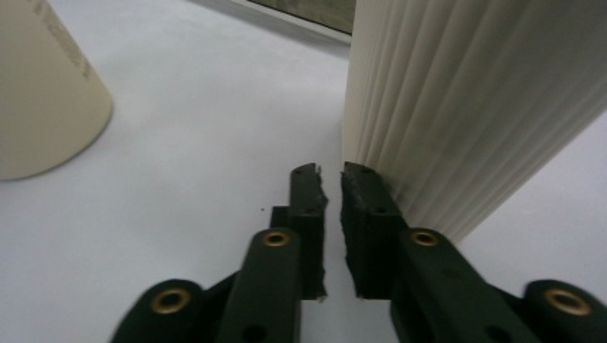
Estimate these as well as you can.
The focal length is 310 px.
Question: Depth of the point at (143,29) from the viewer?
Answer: Measured from the camera, the point at (143,29) is 22.9 centimeters away.

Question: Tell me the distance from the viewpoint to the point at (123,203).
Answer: The estimated depth of the point at (123,203) from the camera is 14.7 centimeters.

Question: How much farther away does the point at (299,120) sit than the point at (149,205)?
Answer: Taking the point at (149,205) as the reference, the point at (299,120) is farther away by 2.8 centimeters.

